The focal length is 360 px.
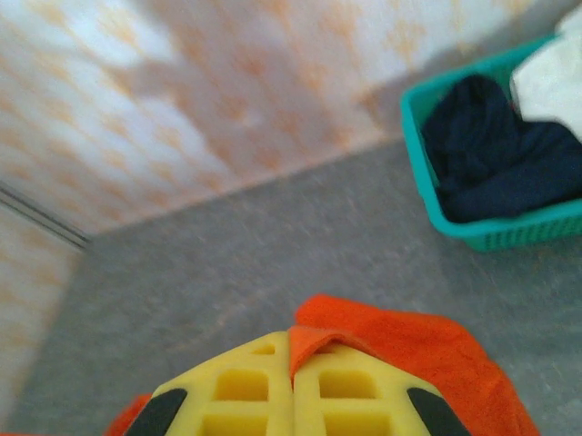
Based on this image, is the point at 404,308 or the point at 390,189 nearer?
the point at 404,308

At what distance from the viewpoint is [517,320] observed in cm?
38.0

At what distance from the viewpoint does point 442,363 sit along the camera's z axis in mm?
375

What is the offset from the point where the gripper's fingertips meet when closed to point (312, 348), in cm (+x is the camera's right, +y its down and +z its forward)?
(0.4, -0.6, -1.5)

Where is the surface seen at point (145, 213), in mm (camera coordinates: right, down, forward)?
(-346, -3, 820)

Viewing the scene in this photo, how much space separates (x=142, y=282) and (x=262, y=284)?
28.3 cm

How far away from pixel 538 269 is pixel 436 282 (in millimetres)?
110

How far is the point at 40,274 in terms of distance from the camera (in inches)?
32.11

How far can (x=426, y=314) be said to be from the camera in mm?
423

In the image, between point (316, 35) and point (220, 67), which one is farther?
point (220, 67)

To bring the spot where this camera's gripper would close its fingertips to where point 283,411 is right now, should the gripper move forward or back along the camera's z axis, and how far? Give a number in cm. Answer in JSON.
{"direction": "back", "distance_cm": 3.6}

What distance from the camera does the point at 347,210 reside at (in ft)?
1.875

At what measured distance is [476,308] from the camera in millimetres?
405

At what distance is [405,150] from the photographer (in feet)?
1.937

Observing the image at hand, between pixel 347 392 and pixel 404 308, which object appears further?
pixel 404 308

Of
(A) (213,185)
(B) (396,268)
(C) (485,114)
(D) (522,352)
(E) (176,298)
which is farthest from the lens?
(A) (213,185)

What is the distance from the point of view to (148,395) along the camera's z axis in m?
0.536

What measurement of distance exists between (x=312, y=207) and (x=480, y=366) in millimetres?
340

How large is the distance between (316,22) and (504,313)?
43.4cm

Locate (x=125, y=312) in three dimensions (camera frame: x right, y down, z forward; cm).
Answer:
(-31.8, 18.5, 66.6)

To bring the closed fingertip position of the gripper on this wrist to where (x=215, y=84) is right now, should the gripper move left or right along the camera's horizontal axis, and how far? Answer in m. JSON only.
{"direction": "left", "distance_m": 0.125}

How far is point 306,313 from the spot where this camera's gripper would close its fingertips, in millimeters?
399

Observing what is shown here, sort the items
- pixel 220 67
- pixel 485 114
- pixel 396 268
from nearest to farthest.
pixel 485 114 < pixel 396 268 < pixel 220 67

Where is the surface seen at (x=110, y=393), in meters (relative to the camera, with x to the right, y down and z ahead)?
(-0.298, 0.290, 0.570)

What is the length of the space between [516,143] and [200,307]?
506 mm

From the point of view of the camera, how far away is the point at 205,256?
0.657 meters

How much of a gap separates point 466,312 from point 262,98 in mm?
428
